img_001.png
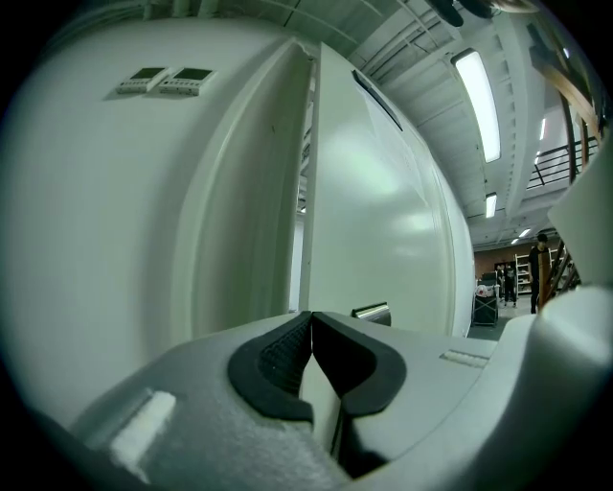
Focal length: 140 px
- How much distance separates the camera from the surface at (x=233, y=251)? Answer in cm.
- 13.9 cm
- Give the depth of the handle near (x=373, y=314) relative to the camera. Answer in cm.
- 15.2 cm
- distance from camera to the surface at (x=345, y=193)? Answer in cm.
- 15.3 cm
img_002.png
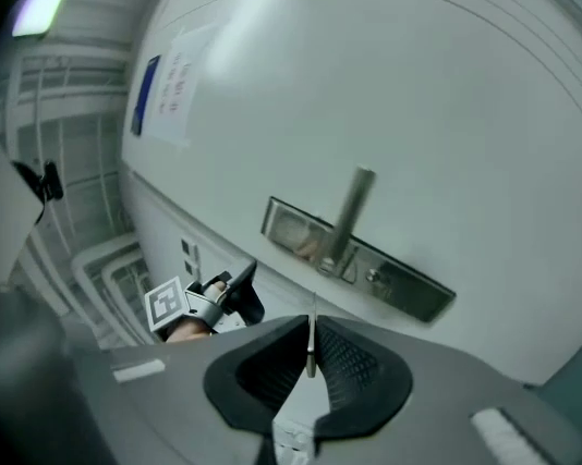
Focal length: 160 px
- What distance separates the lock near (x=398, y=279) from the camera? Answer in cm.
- 20.0 cm
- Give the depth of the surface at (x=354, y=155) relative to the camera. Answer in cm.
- 18.9 cm
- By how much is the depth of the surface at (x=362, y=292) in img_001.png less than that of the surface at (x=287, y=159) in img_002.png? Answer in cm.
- 8.0 cm
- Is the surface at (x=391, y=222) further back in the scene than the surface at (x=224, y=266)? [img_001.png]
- yes
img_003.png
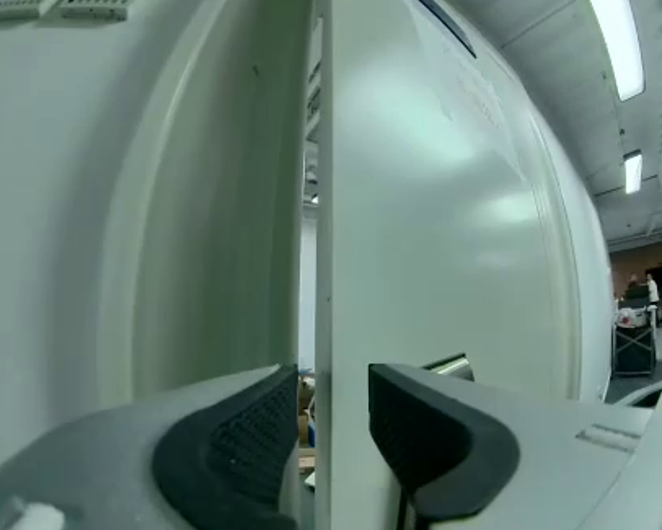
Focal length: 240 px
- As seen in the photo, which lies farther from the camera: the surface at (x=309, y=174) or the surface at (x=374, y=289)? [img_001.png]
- the surface at (x=374, y=289)
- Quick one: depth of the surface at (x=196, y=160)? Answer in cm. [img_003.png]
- 14.4 cm
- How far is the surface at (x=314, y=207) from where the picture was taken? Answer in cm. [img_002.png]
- 23.5 cm
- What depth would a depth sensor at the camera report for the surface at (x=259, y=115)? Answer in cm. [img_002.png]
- 23.0 cm
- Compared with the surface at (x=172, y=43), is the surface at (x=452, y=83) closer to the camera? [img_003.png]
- no
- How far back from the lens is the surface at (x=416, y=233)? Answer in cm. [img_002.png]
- 17.7 cm
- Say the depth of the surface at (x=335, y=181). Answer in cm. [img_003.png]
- 13.3 cm
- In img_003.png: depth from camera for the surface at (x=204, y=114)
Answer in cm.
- 14.8 cm
